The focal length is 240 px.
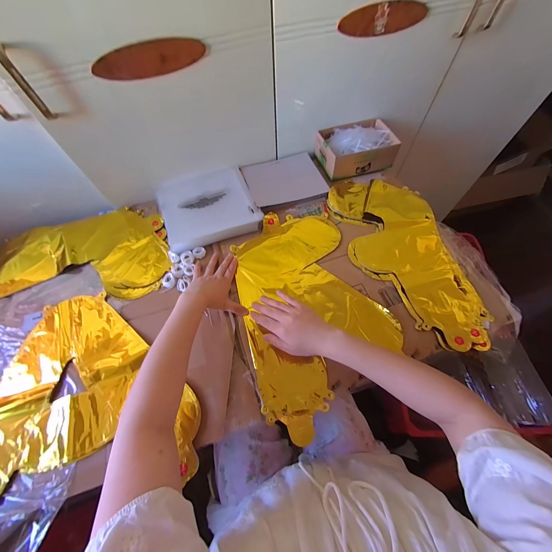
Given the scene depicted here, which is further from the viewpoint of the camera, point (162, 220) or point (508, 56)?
point (508, 56)

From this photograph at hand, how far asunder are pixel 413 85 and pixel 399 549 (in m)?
0.96

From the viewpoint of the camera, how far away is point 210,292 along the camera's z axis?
44.4cm

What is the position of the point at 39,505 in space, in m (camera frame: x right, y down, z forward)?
(-0.350, 0.338, 0.358)

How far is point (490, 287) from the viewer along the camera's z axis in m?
0.51

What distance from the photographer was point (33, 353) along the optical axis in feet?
1.50

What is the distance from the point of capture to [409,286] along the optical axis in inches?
20.00

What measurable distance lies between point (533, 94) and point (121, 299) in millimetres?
1440

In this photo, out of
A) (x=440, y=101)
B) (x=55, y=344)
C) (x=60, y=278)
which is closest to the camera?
(x=55, y=344)

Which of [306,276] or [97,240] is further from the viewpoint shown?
[97,240]

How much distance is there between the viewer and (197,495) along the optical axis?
57.6 cm

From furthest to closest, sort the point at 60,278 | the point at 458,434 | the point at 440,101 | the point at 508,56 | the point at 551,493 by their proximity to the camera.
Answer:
the point at 440,101
the point at 508,56
the point at 60,278
the point at 458,434
the point at 551,493

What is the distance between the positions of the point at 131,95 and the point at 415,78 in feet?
2.40

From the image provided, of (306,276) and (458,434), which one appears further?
(306,276)

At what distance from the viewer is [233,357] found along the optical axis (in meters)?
0.45

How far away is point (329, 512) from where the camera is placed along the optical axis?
0.27m

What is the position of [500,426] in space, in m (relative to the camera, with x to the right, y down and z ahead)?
(0.285, 0.191, 0.308)

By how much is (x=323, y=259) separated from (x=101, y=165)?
1.743 ft

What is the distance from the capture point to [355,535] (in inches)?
9.19

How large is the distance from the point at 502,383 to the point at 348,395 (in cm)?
48.5

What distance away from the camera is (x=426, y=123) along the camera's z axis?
1124 millimetres

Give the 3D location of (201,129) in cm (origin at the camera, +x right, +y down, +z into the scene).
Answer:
(-18.7, -36.7, 60.8)

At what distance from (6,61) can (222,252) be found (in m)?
0.44
